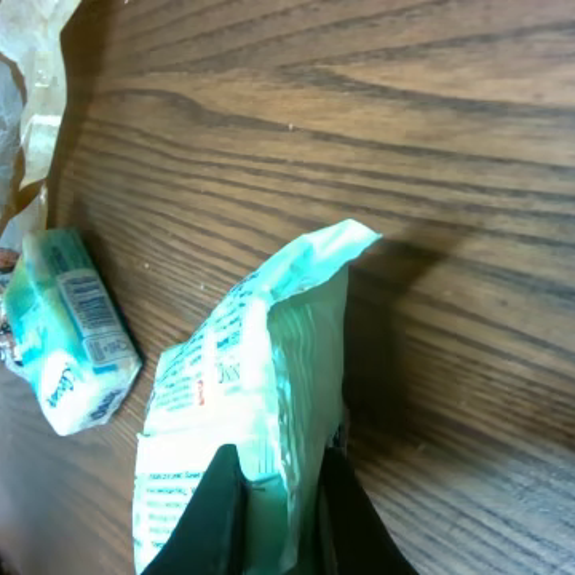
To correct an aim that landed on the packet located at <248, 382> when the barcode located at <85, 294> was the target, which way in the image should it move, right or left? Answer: left
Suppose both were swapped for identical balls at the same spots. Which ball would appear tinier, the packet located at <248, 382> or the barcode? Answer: the barcode
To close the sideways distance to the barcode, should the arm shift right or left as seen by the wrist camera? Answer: left
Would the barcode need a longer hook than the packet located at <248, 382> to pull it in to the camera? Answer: yes
